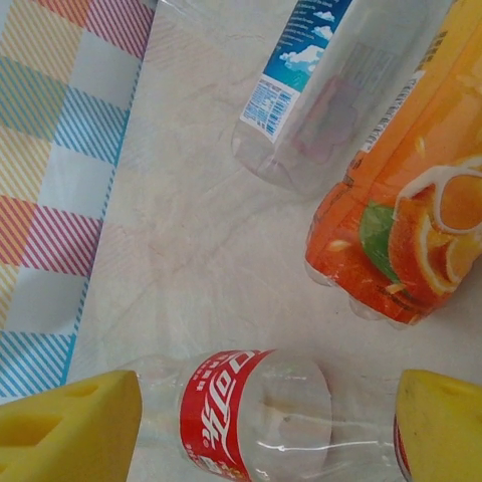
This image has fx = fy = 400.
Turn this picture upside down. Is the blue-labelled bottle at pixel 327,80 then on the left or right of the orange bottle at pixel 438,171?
right
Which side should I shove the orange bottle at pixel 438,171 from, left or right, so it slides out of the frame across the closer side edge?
left
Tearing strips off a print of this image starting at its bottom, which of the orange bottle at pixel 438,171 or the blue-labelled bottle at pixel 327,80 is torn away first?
the orange bottle
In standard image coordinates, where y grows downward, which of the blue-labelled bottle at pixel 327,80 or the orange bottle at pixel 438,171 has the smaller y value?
the blue-labelled bottle
